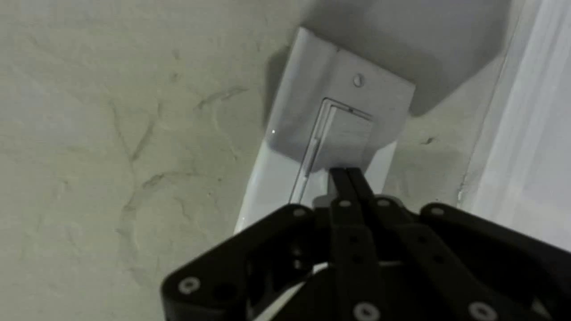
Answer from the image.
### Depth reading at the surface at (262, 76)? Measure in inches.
Around 6.3 inches.

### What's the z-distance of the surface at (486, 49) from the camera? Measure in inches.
About 8.3 inches.

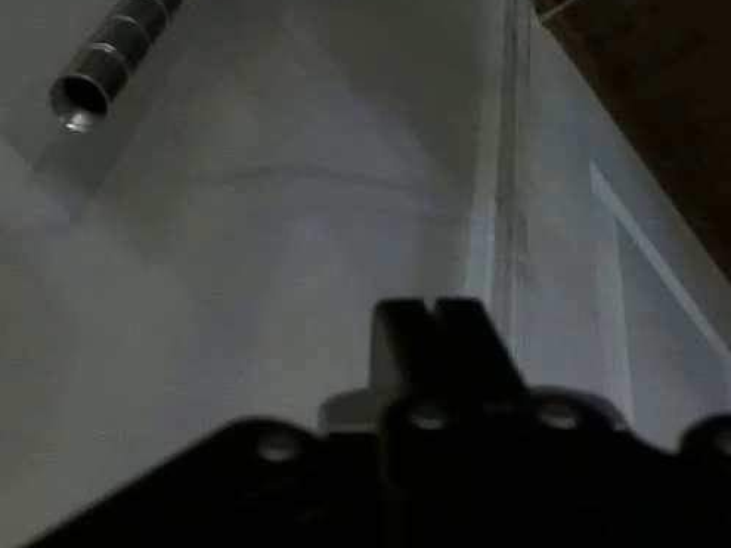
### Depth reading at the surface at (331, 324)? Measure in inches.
Around 20.3 inches.

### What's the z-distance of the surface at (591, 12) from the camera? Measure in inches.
About 50.0 inches.

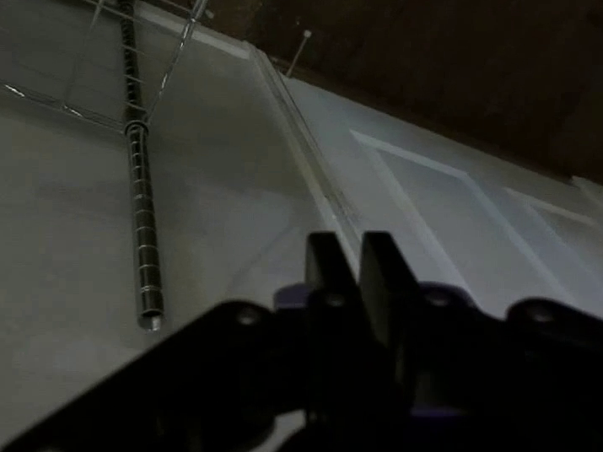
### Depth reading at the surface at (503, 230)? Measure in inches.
Around 43.9 inches.

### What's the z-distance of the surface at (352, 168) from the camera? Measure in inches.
About 39.8 inches.

